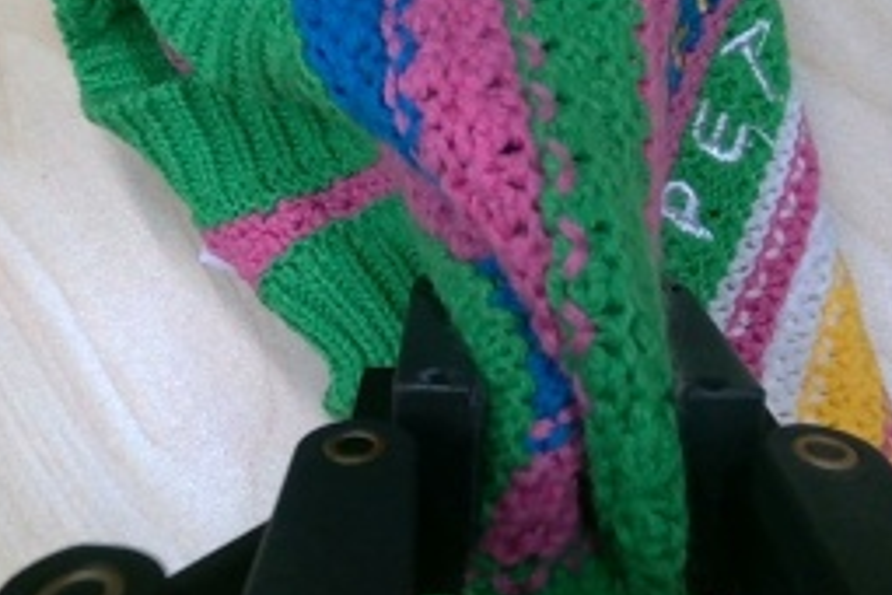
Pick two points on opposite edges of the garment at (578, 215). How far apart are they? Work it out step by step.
Actual span ~ 8.3 cm
Edge pixels: (284, 314), (808, 139)
Span in pixels = sqrt((808 - 284)**2 + (314 - 139)**2) = 552 px
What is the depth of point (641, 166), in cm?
8.3
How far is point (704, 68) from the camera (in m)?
0.113
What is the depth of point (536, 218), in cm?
7.6
